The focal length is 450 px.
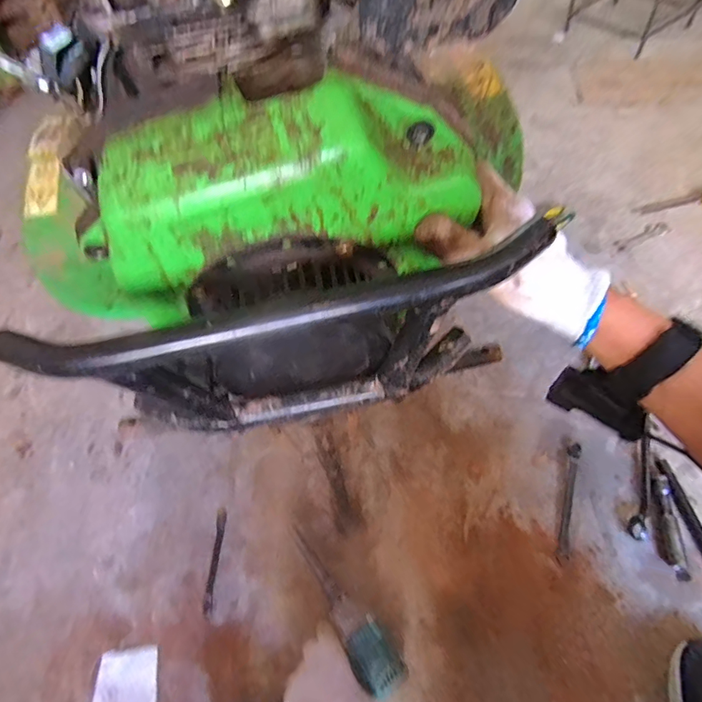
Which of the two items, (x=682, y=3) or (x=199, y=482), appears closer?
(x=199, y=482)

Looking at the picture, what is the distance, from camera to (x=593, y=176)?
1.25 metres

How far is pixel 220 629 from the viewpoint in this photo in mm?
651

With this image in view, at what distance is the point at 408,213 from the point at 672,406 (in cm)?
23.1

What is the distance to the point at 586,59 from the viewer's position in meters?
1.61

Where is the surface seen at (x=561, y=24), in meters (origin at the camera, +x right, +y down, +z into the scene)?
(0.785, -1.220, 1.667)

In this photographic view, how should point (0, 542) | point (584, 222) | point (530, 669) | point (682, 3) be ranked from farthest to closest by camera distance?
point (682, 3), point (584, 222), point (0, 542), point (530, 669)

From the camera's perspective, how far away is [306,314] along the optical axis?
0.851 feet

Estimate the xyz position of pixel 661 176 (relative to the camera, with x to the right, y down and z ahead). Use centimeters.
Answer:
(87.5, -49.2, 125.8)

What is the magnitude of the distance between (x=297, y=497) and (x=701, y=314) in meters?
0.94

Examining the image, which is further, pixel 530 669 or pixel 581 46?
pixel 581 46

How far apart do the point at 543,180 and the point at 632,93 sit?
0.64m

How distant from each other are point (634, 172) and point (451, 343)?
1244mm

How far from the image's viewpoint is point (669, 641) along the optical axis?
623 millimetres

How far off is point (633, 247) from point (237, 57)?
3.507 feet

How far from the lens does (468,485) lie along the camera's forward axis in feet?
2.49

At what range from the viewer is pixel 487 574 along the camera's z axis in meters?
0.68

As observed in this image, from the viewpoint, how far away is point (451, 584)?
677 millimetres

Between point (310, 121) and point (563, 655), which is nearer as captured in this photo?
point (310, 121)

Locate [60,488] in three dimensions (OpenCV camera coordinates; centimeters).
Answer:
(-50.4, 23.9, 77.5)

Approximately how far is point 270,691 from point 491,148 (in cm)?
79.6

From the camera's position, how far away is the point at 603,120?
52.93 inches

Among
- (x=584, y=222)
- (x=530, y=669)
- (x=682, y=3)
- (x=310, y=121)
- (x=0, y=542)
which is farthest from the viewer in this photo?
(x=682, y=3)
